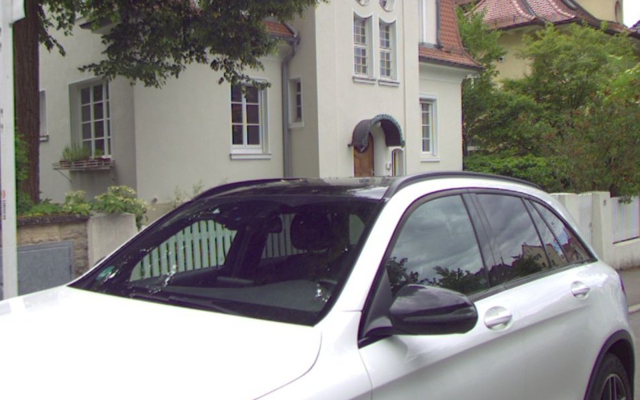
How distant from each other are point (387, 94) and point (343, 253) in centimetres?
1350

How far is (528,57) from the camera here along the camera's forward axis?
28452mm

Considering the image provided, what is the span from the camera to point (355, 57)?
19666 mm

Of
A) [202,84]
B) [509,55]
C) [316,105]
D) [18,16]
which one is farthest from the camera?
[509,55]

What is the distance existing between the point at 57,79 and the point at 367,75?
7607 millimetres

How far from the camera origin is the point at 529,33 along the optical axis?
83.5 ft

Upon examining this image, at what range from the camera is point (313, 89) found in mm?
15689

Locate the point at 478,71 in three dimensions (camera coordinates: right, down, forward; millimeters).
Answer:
(5637, -4506, 25405)

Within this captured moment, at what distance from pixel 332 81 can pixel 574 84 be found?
43.4ft

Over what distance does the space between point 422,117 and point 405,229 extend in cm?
1662

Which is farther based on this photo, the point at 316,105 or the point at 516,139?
the point at 516,139

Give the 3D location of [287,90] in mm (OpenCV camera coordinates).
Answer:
(-801, -2557, 16079)

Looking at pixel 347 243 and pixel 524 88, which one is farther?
pixel 524 88

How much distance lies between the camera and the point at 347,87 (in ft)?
53.9

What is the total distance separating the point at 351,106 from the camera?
1656 centimetres

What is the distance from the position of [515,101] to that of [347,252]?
20.1 meters

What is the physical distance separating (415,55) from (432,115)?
3.36m

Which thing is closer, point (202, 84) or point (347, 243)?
point (347, 243)

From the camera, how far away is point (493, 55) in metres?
25.2

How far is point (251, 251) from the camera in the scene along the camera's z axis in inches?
150

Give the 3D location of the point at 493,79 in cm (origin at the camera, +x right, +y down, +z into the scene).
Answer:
(590, -405, 2441)

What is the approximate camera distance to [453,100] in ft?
72.5

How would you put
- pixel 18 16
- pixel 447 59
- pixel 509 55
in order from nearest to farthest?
pixel 18 16 < pixel 447 59 < pixel 509 55
